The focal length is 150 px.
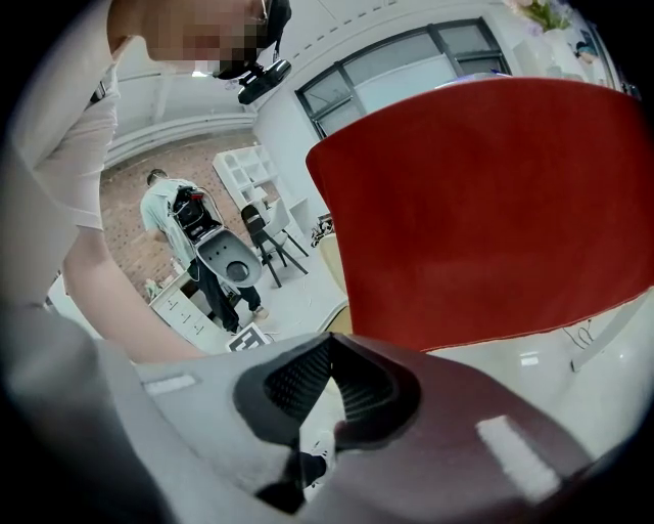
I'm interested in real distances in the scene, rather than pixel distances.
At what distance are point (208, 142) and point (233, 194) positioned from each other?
3.584 ft

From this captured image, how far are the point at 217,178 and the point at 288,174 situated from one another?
1.363 meters

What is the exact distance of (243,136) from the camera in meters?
2.364

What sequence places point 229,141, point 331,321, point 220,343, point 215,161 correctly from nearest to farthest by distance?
1. point 331,321
2. point 220,343
3. point 215,161
4. point 229,141

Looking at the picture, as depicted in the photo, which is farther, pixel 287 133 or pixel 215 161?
pixel 287 133

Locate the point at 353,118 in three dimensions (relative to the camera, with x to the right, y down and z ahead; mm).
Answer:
(409, -2470, 2172)

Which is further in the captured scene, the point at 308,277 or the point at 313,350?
the point at 308,277

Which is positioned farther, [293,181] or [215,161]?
[293,181]

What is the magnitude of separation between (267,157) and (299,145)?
680 mm

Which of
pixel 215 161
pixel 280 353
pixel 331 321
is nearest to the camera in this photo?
pixel 280 353

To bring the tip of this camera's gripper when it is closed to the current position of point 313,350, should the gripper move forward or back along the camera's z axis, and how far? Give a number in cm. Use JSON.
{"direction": "back", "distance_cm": 1.8}

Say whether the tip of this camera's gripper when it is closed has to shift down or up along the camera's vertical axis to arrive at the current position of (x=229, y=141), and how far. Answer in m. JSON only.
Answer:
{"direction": "up", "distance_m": 2.184}

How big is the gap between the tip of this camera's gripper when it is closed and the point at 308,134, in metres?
3.171

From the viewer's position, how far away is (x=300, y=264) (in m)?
1.906

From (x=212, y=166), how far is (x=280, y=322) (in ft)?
8.620

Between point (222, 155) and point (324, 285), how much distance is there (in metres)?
2.426

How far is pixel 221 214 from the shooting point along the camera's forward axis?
6.844ft

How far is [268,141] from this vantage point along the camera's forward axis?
2562 mm

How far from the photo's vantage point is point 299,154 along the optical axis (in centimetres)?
256.2

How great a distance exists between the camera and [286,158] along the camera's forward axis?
2.667 meters

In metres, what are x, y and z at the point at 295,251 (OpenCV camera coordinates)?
(-0.525, -0.105, 2.349)

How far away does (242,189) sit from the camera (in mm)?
2149

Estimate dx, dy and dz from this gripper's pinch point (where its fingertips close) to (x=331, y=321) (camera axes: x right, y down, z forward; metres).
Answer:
(0.012, 0.151, 0.368)

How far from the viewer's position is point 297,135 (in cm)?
236.5

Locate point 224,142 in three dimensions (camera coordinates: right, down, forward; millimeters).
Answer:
(-1888, -2061, 2067)

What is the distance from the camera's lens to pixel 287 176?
9.482 feet

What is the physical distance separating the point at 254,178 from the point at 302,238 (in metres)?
1.393
